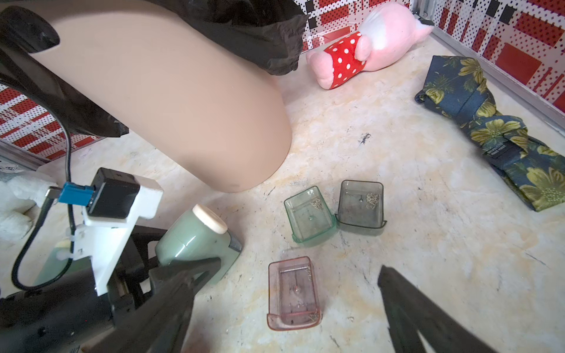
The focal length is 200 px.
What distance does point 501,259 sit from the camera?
0.20 m

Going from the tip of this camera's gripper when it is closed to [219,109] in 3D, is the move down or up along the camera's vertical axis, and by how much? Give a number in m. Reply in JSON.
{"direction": "up", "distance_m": 0.114}

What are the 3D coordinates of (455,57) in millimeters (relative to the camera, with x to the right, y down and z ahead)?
(245, -154, 281)

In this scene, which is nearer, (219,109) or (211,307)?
(219,109)

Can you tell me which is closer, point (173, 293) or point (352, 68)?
point (173, 293)

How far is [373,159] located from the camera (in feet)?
0.97

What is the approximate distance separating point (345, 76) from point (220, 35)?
27.0cm

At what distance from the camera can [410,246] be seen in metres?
0.23

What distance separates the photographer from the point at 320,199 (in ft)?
0.93

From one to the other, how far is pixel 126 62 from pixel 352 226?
0.838 feet

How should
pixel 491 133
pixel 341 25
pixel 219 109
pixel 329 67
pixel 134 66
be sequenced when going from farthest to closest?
pixel 341 25
pixel 329 67
pixel 491 133
pixel 219 109
pixel 134 66

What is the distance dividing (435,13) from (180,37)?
23.88 inches

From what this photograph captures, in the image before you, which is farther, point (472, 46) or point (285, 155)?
point (472, 46)

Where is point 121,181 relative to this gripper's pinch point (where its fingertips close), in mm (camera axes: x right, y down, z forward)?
(-133, -45, 64)

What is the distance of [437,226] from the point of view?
23.0cm

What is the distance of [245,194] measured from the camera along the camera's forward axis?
13.14 inches

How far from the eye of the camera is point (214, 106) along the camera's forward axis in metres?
0.20

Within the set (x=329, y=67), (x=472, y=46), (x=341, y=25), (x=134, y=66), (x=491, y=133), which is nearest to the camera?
(x=134, y=66)

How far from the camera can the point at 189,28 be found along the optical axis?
0.506 feet

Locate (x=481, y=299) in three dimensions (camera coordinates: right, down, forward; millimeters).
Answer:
(189, 113, 189)

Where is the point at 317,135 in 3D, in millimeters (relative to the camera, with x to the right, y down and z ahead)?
(59, -63, 351)

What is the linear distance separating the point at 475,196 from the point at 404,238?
0.315 ft

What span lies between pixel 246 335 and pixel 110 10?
300mm

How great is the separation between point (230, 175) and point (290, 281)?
158mm

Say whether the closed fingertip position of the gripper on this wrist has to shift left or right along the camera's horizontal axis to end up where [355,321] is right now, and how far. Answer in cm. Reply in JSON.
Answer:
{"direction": "right", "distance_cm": 7.4}

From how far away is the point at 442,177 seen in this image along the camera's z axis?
0.836 ft

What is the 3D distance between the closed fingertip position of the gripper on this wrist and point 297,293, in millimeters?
165
